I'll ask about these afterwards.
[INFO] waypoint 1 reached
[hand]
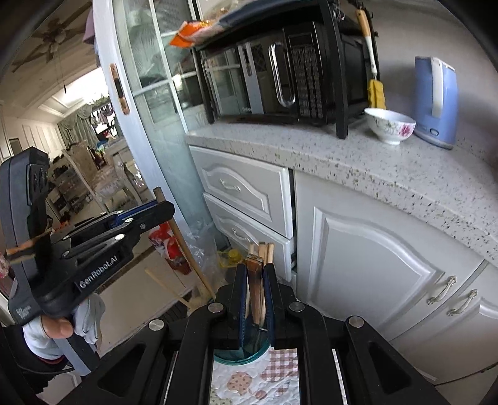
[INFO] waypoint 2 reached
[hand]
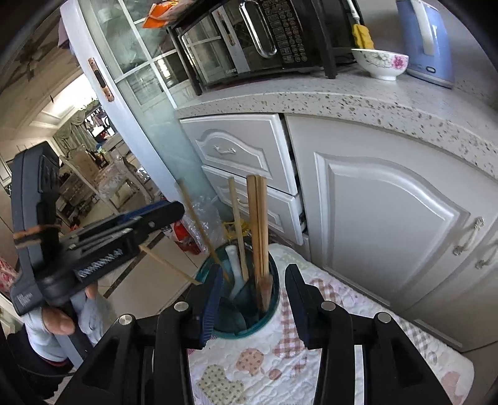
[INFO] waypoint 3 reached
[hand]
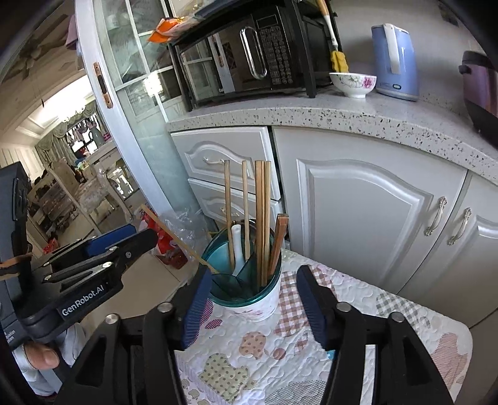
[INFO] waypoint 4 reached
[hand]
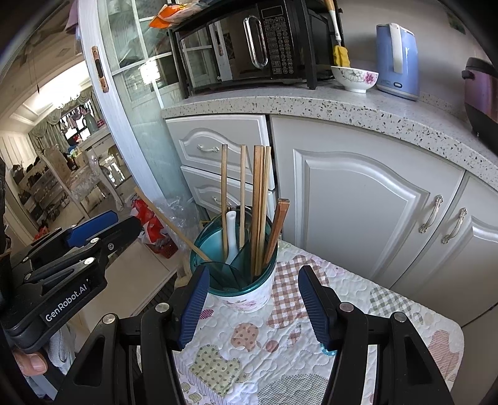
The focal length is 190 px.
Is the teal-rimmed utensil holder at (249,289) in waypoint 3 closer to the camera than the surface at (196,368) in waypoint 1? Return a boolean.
false

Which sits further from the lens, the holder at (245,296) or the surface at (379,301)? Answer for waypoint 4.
surface at (379,301)

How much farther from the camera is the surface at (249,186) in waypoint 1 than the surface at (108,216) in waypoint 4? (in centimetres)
37.3

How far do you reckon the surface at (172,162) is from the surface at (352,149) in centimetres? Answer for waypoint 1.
65.7

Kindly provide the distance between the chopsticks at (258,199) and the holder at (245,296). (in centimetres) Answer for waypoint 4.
12.1

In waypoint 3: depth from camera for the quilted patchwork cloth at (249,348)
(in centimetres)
27.1

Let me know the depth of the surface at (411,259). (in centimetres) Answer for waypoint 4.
37.3

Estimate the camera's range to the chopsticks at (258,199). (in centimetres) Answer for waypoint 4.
24.2

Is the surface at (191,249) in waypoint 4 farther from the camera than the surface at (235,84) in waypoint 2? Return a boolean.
false

